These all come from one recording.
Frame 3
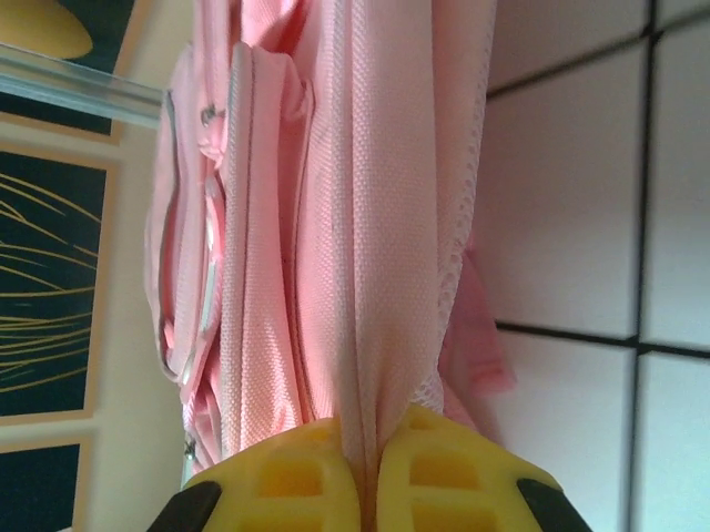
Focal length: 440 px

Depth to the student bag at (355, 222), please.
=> Its depth is about 77 millimeters.
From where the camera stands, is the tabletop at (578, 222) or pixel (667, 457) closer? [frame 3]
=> Pixel (667, 457), I think.
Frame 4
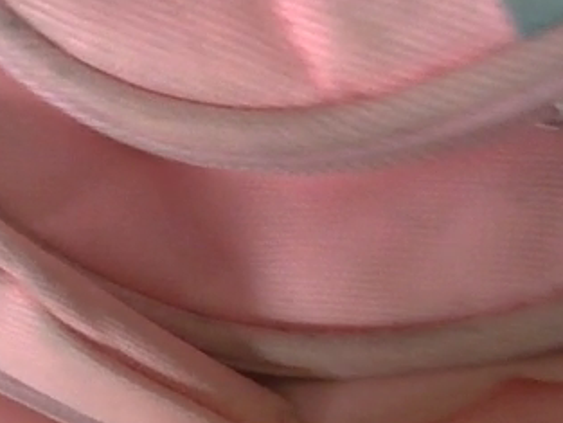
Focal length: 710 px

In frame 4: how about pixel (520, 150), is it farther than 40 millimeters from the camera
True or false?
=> True.
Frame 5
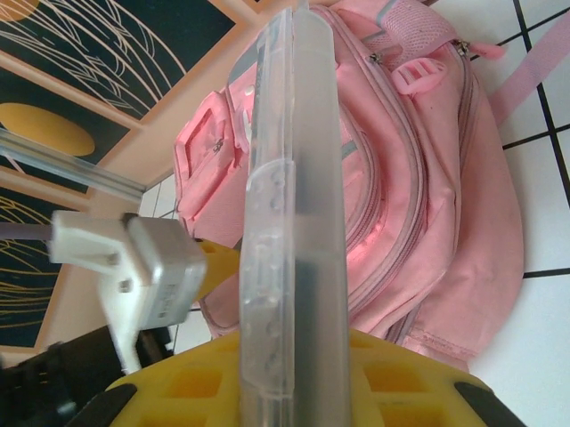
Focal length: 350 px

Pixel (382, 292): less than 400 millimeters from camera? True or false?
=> True.
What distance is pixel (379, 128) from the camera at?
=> About 250 millimeters from the camera.
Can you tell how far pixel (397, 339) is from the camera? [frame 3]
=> 77 millimeters, roughly.
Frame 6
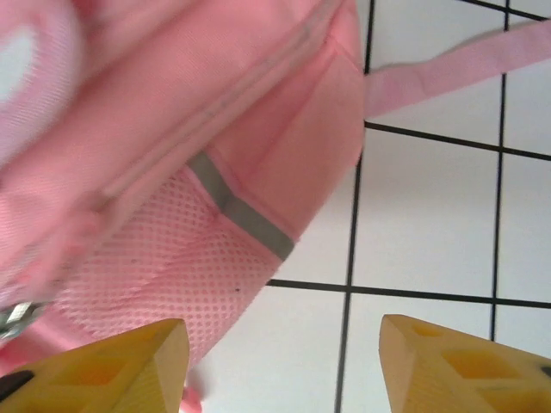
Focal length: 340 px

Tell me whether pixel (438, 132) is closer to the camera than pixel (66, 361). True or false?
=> False.
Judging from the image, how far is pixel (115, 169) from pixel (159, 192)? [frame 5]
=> Approximately 157 millimeters.
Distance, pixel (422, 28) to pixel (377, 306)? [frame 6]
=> About 182 millimeters.
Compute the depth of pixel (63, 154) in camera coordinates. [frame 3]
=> Maybe 531 millimeters.
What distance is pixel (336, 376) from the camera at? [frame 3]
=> I'd estimate 76 millimeters.
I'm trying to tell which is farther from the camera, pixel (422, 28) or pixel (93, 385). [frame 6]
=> Pixel (422, 28) is more distant.
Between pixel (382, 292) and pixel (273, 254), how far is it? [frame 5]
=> I'd say 183 millimeters.
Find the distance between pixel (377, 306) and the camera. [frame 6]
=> Depth: 202 millimeters.
